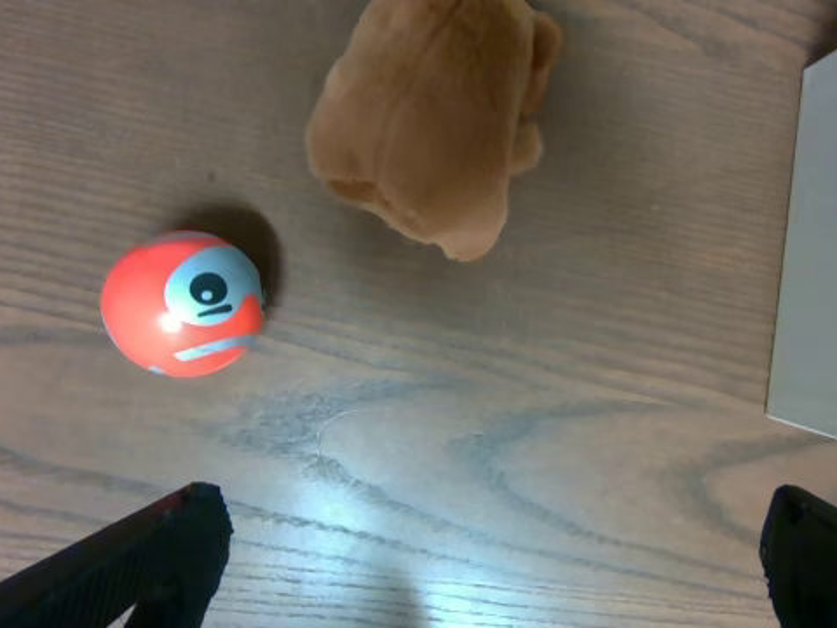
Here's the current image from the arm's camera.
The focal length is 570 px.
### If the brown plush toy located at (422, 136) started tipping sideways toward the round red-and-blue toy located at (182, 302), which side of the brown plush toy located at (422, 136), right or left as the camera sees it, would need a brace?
left

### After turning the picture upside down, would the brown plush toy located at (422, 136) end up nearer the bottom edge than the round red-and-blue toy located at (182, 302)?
yes

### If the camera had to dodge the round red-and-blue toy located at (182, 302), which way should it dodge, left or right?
right

